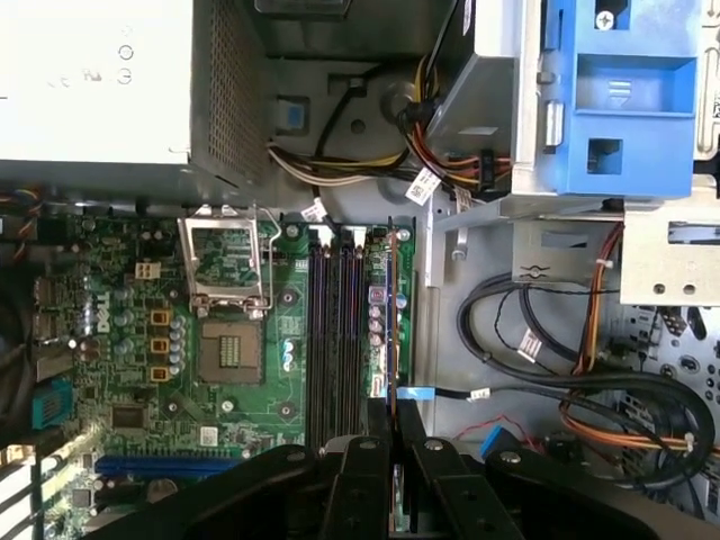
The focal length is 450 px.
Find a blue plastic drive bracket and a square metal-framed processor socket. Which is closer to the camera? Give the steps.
Blue plastic drive bracket: pixel (620, 101), depth ≈ 13.9 cm
Square metal-framed processor socket: pixel (231, 343), depth ≈ 29.0 cm
Comparison: 13.9 < 29.0
Closer to the camera: blue plastic drive bracket
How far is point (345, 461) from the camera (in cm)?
10.5
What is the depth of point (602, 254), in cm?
24.2
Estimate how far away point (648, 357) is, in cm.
28.0
